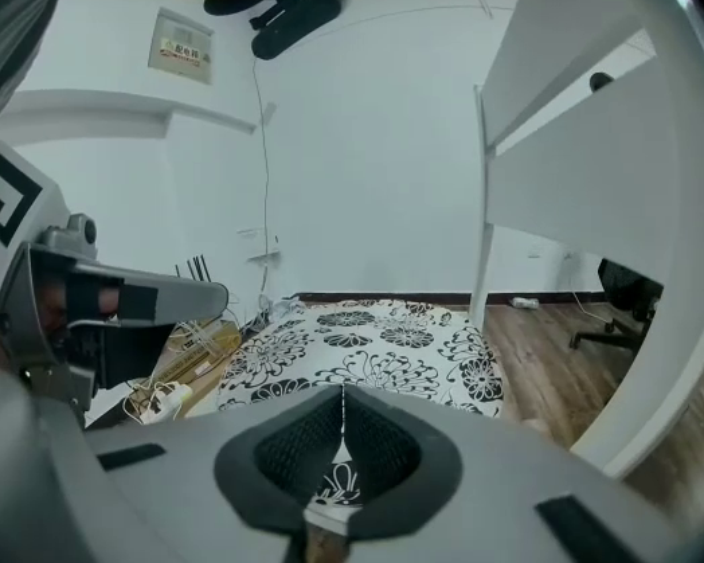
Less than 190 cm between the lens and the surface at <241, 234>?

yes

Need depth of the surface at <182, 159> from the camera. Give it in centimeters. Just the number.

76.5

What's the straight distance from the surface at <508, 243> over to the surface at <397, 251>? Give it in centimeters. Just the number.

69.2

